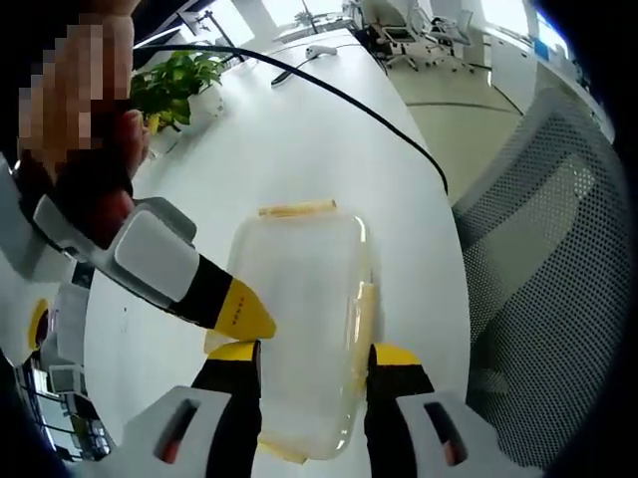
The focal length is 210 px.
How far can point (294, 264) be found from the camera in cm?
22.2

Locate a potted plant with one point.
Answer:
[179,85]

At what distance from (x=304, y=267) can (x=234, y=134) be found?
38.2 cm

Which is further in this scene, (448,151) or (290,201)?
(448,151)

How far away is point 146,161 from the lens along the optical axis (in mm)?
749

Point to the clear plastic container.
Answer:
[299,319]

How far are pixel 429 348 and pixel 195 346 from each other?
267mm

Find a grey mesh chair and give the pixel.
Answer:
(538,249)

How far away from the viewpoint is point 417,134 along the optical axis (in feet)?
0.798

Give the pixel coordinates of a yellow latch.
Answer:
(296, 209)

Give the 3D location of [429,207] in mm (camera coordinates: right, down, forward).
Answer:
(119, -42, 198)

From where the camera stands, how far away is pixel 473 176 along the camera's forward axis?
1022 millimetres

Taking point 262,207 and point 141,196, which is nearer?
point 262,207

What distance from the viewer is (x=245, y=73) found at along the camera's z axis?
0.781 m

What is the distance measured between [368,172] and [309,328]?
0.187m

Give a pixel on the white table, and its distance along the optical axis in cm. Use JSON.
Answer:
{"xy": [299, 149], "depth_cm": 30.1}

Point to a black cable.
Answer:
(349, 100)

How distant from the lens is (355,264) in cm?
20.1

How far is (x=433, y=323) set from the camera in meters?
0.154

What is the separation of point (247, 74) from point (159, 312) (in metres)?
1.084

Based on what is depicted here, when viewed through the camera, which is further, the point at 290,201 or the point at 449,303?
the point at 290,201

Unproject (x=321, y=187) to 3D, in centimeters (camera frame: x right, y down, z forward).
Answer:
(0.7, -7.3, 25.4)

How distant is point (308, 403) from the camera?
0.516ft
